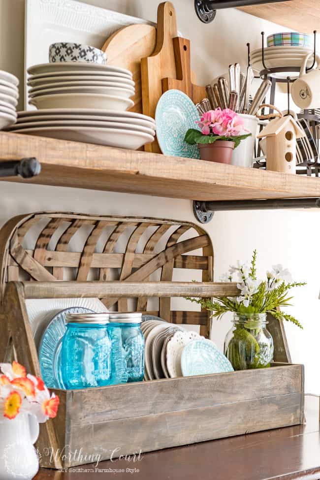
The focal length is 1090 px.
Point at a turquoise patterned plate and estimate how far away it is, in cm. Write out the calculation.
Location: (54, 347)
Endpoints: (46, 384), (65, 308)
Apparent size = √((65 - 46)² + (384 - 308)²) = 78 px
True size ≈ 17.1 cm
Distance from the camera = focal length × true size / apparent size = 1090 × 17.1 / 78 = 239.0 cm
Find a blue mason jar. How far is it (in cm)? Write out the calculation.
Location: (86, 351)
Endpoints: (84, 387), (88, 313)
Apparent size = √((88 - 84)² + (387 - 313)²) = 74 px
True size ≈ 15.4 cm
Distance from the camera = focal length × true size / apparent size = 1090 × 15.4 / 74 = 226.8 cm
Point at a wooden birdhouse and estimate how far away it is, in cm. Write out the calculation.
Location: (281, 144)
Endpoints: (280, 171), (283, 116)
Apparent size = √((283 - 280)² + (171 - 116)²) = 55 px
True size ≈ 13.8 cm
Distance from the camera = focal length × true size / apparent size = 1090 × 13.8 / 55 = 273.5 cm
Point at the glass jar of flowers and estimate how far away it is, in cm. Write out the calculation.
Location: (252, 313)
Endpoints: (240, 369), (256, 251)
Apparent size = √((256 - 240)² + (369 - 251)²) = 119 px
True size ≈ 28.7 cm
Distance from the camera = focal length × true size / apparent size = 1090 × 28.7 / 119 = 262.9 cm
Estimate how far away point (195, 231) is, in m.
2.98
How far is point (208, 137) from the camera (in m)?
2.55
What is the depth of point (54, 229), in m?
2.53
